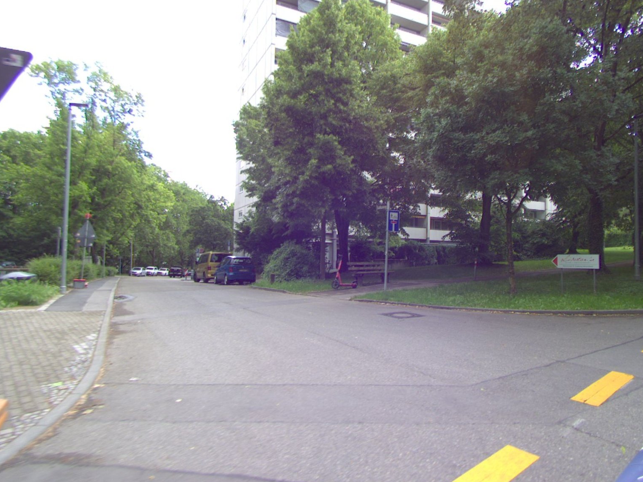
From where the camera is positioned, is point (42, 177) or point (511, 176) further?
point (42, 177)

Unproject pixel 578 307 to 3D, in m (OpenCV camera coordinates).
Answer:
(6.04, 1.51, 9.91)

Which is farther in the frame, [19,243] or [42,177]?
[19,243]

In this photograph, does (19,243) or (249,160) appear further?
(19,243)

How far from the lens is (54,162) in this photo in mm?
29215

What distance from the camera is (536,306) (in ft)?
33.1

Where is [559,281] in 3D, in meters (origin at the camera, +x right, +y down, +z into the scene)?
(8.60, 1.41, 15.25)

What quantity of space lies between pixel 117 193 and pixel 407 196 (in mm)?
22034

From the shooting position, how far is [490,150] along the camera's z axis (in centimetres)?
1236

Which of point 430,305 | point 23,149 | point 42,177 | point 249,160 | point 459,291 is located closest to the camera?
point 430,305

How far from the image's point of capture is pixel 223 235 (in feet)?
223

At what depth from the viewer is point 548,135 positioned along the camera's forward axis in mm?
11845

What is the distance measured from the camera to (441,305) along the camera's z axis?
10.8 m

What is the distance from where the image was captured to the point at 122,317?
9186 millimetres

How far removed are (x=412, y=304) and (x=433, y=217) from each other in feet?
135

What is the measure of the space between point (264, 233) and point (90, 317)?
21.8 metres

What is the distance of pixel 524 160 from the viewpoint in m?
12.5

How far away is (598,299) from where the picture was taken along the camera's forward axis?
10.4 m

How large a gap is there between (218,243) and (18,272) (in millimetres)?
54826

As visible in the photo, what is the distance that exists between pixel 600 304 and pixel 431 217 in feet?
124

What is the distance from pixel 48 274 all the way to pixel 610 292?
17.5 metres

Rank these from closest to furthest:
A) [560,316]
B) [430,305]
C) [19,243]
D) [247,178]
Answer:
[560,316]
[430,305]
[247,178]
[19,243]

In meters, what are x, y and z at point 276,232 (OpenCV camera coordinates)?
(-3.12, -0.60, 28.94)
